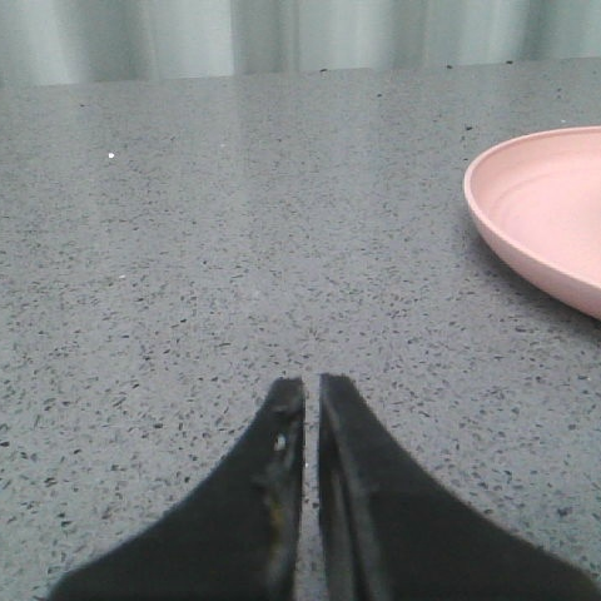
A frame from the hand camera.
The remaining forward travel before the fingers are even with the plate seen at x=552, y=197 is 8.2 inches.
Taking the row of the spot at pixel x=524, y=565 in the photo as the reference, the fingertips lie above it.
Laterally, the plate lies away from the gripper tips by 4.9 inches right.
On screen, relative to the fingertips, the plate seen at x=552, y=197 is higher.
